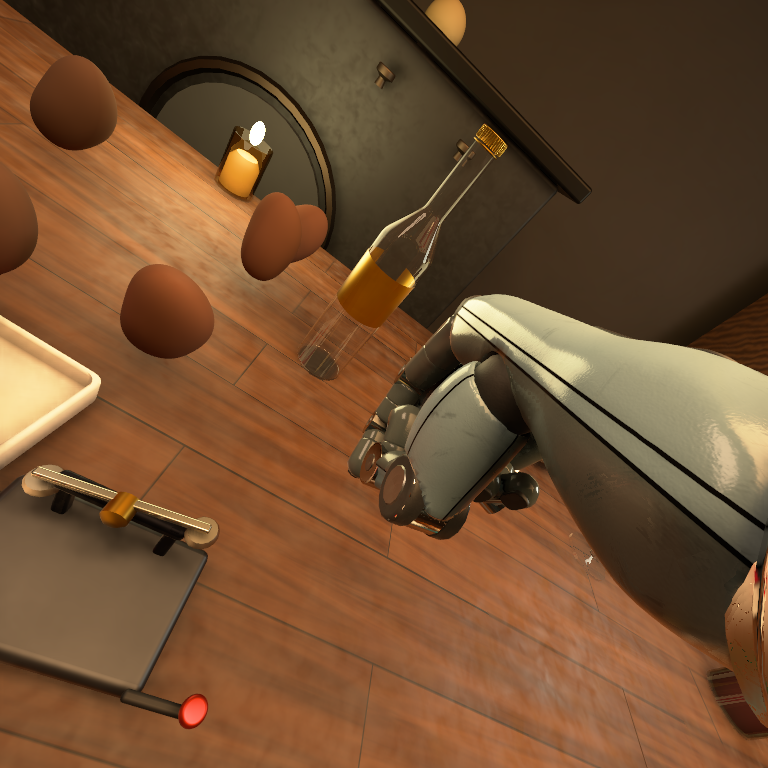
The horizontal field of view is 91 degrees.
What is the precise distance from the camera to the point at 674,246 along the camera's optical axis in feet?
5.917

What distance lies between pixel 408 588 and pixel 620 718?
0.457m

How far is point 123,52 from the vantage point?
1.073 m

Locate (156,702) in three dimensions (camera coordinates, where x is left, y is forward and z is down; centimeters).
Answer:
(16.8, 27.9, 23.6)

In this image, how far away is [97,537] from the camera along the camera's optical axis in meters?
0.333

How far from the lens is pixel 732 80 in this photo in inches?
57.25

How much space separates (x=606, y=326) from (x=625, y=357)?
2.341m

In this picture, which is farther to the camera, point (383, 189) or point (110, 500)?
point (383, 189)

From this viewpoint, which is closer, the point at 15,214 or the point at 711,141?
the point at 15,214

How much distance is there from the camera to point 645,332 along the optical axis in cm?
205.9

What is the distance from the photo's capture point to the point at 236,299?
69.8 centimetres

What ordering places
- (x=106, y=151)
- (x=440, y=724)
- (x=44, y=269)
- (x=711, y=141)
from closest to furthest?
1. (x=440, y=724)
2. (x=44, y=269)
3. (x=106, y=151)
4. (x=711, y=141)

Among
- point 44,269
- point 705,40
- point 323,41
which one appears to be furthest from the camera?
point 705,40

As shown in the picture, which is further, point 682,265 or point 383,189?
point 682,265

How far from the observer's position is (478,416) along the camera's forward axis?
104 mm

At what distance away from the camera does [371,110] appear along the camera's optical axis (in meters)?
1.070

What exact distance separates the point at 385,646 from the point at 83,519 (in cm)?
35.6

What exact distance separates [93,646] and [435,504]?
0.338m

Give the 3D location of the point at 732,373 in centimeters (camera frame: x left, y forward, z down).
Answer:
(-5.6, 6.0, -0.2)

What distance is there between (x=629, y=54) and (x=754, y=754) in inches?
85.21

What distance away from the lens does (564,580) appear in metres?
0.777

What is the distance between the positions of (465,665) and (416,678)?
9.1 cm

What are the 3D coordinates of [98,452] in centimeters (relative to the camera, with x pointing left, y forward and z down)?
(30.2, 39.9, 7.2)
